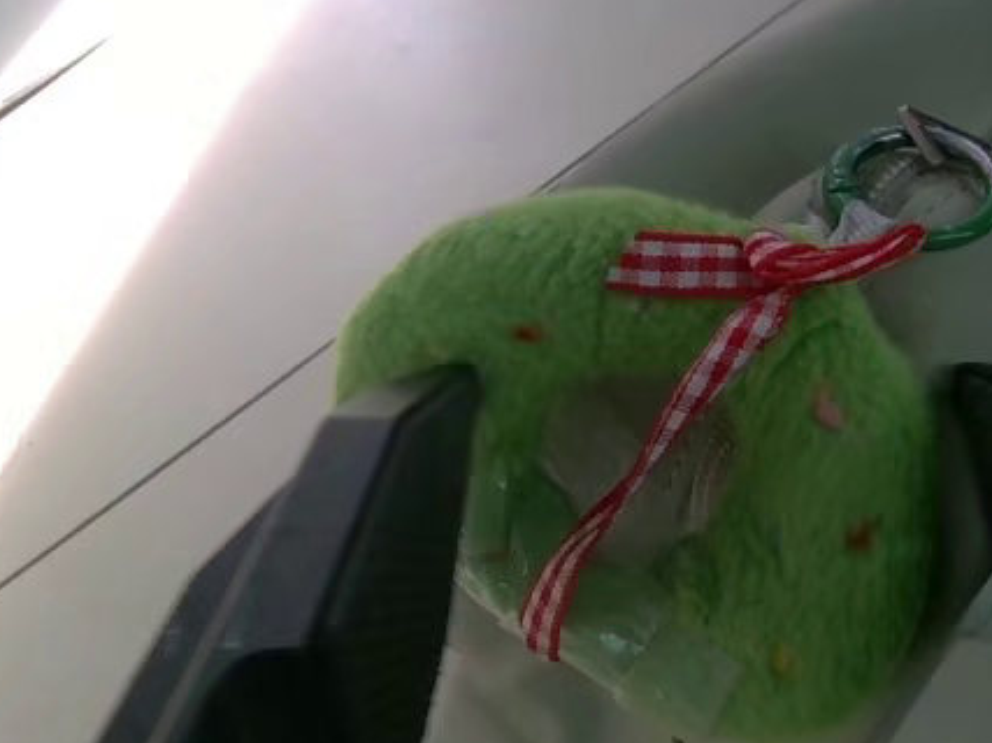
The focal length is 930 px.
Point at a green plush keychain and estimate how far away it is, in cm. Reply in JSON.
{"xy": [760, 623], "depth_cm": 9.8}
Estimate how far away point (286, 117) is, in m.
0.37
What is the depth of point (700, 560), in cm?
9.9
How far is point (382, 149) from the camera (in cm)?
36.1
